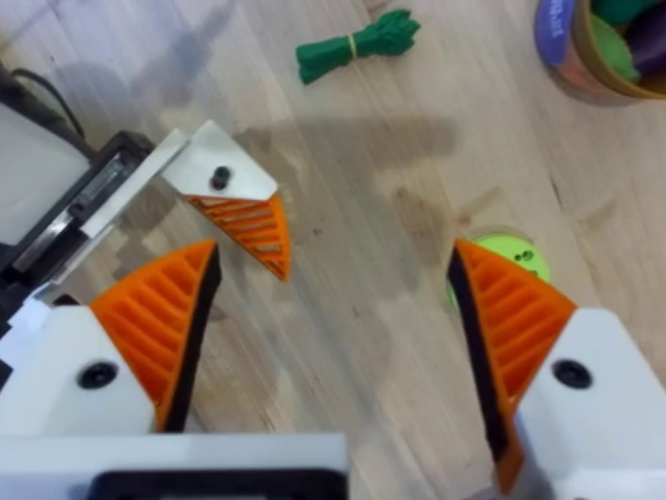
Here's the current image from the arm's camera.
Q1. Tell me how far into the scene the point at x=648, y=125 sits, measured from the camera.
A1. 46.4 centimeters

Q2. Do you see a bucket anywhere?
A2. yep

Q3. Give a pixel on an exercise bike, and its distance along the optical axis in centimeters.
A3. I can't spot any exercise bike.

